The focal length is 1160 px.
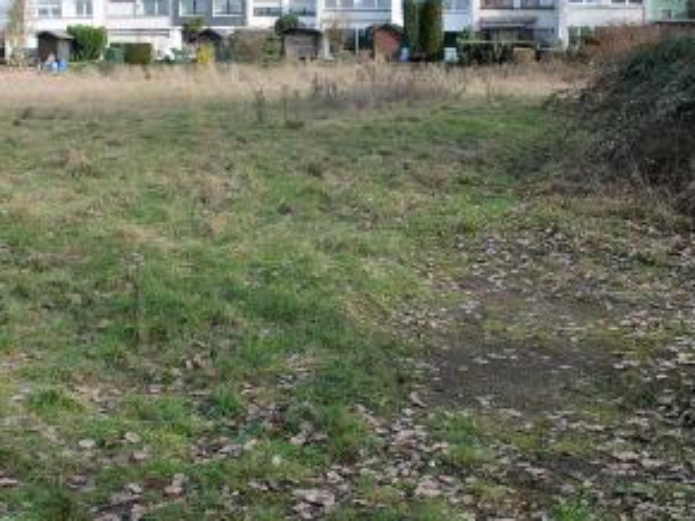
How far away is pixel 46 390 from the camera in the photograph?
6922 millimetres

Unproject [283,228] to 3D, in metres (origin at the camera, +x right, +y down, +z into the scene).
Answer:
(-0.65, -0.33, 11.75)

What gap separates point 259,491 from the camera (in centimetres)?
581

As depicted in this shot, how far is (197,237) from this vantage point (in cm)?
1117

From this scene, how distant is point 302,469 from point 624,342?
3.28m

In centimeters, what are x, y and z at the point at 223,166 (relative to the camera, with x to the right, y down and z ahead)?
(-170, -129, 1581)

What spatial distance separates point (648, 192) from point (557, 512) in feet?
27.4

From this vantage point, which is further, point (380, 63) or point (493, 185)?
point (380, 63)

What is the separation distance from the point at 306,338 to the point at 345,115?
50.1ft

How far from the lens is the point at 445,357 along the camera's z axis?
8080mm

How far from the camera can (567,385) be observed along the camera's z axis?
7.53 m

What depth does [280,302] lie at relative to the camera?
8781 millimetres

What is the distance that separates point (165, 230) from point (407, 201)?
339 centimetres

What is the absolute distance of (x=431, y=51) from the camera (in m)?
63.2

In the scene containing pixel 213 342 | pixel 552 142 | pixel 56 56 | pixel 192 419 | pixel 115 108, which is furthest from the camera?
pixel 56 56

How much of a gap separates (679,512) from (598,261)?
5.57 m

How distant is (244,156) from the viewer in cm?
1688

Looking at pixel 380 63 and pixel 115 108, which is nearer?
pixel 115 108

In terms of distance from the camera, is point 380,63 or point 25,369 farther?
point 380,63

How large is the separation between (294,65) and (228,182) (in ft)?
85.6

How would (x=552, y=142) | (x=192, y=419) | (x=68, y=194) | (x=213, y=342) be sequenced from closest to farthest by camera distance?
1. (x=192, y=419)
2. (x=213, y=342)
3. (x=68, y=194)
4. (x=552, y=142)

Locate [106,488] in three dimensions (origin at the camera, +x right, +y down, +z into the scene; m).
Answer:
(-1.18, 1.12, 5.74)

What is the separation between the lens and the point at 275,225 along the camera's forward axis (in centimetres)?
1189
